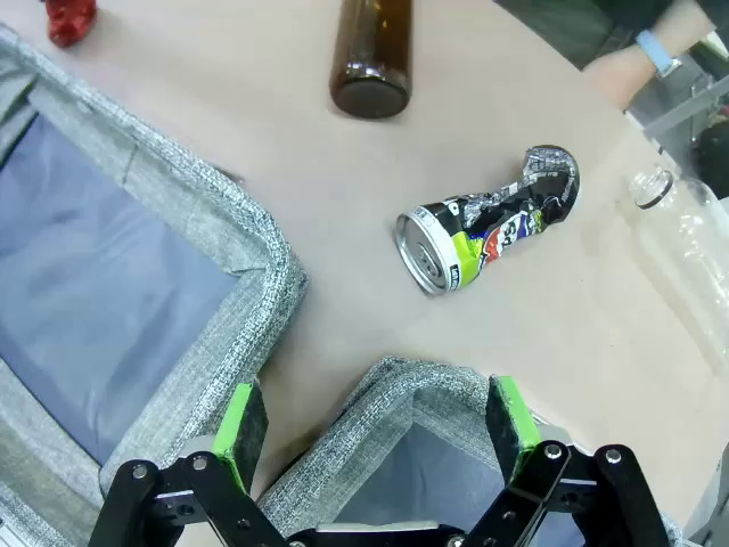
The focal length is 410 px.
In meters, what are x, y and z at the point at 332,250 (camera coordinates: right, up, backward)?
(-0.021, 0.021, -0.266)

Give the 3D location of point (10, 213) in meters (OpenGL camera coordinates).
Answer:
(-0.264, 0.051, -0.224)

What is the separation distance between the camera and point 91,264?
0.232m

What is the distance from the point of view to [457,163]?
28.7 cm

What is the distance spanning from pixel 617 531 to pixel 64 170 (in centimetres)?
34.5

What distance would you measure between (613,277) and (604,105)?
16.7cm

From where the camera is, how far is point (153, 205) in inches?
9.16

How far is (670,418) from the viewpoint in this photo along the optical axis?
29.0 centimetres

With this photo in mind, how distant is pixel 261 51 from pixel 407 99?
0.123 metres

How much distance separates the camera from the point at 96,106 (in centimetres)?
15.2

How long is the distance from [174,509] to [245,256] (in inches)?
6.21

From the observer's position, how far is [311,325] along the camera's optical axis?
0.847 feet

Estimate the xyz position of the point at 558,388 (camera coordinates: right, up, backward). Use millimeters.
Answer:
(143, -79, -277)

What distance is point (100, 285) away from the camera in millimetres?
232

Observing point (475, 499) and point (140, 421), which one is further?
point (475, 499)

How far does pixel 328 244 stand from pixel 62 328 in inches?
7.58

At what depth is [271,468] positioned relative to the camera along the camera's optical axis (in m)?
0.241

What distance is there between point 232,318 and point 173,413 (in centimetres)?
6.6

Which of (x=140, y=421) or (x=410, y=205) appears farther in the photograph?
(x=410, y=205)

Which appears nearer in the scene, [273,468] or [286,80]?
[273,468]

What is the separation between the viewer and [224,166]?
0.861 feet
